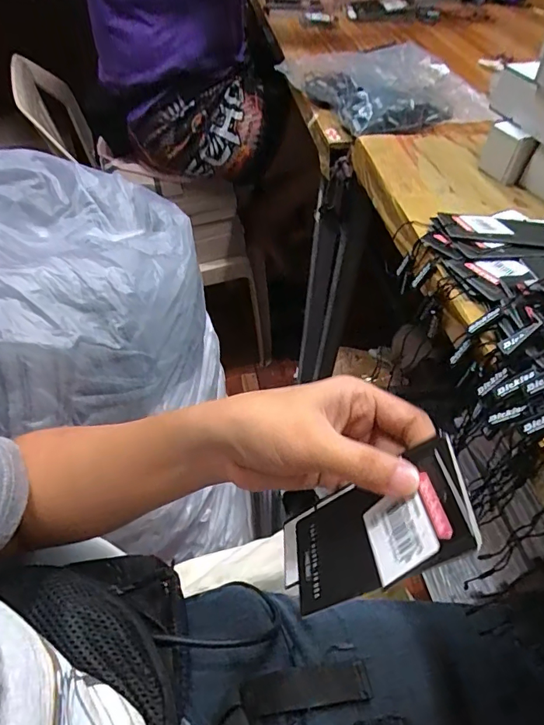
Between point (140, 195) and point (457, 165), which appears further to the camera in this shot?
point (140, 195)

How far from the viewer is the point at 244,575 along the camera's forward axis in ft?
1.454

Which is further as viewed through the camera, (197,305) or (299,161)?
(299,161)

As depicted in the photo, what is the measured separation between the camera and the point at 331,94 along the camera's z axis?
598 millimetres

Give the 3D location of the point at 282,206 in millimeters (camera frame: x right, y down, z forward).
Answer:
(25, -359, 1075)

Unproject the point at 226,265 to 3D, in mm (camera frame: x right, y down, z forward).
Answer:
(-115, -244, 1175)

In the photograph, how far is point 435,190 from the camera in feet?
1.467

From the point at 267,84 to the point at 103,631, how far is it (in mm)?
923

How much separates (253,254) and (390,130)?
69.1 centimetres

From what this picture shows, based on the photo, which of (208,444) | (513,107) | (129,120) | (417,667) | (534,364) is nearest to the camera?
(208,444)

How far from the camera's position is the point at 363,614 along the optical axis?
0.371 m

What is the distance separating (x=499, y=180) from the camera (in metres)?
0.463

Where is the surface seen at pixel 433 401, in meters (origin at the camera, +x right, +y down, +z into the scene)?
(0.327, 0.080, 0.945)

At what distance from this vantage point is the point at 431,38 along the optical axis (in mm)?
933

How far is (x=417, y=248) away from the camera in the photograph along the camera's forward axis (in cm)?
38.9

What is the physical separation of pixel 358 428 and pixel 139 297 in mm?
262

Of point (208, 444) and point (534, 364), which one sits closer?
point (208, 444)

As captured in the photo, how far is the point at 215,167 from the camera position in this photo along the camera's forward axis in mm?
935

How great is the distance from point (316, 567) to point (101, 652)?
146 millimetres

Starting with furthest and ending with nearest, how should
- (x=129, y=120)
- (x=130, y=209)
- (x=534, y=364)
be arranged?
(x=129, y=120) → (x=130, y=209) → (x=534, y=364)

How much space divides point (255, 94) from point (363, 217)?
1.646 ft

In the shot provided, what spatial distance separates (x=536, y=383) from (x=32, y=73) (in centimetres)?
120.6

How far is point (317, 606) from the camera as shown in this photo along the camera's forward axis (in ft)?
0.745
